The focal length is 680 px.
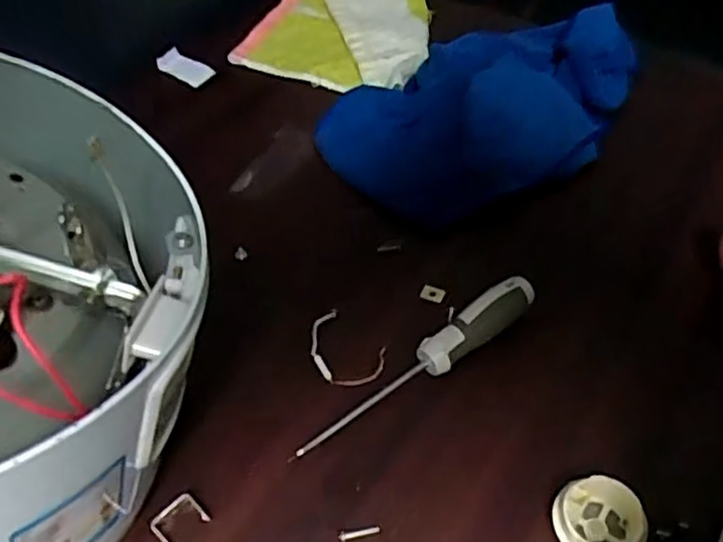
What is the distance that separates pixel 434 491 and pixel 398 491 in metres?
0.02

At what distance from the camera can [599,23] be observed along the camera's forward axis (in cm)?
66.4

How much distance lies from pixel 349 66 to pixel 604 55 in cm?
24.6

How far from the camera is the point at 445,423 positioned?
396mm

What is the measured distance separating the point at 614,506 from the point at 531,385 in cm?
9.0

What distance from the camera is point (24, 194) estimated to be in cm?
29.9

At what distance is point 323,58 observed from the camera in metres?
0.68

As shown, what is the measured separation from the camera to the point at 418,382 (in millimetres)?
408

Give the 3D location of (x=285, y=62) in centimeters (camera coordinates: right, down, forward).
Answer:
(-7.0, -19.7, 66.3)

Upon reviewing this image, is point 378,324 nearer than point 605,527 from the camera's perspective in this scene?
No

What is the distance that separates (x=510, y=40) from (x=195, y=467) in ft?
1.56

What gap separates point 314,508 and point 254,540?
0.109ft

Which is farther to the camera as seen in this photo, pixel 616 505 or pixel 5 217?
pixel 616 505

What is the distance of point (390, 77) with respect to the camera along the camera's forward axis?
626 millimetres

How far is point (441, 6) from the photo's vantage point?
0.77 metres

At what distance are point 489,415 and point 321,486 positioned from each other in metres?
0.11

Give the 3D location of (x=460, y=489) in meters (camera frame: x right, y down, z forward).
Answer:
(0.055, 0.121, 0.371)

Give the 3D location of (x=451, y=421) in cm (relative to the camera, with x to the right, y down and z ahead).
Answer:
(5.4, 8.9, 39.8)

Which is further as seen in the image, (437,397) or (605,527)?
(437,397)

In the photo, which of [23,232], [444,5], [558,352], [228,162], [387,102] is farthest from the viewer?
[444,5]

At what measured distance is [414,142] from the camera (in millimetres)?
553

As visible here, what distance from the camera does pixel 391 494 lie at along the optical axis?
367mm

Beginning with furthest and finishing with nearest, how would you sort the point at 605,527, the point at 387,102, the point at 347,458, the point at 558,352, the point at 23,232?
the point at 387,102
the point at 558,352
the point at 347,458
the point at 605,527
the point at 23,232
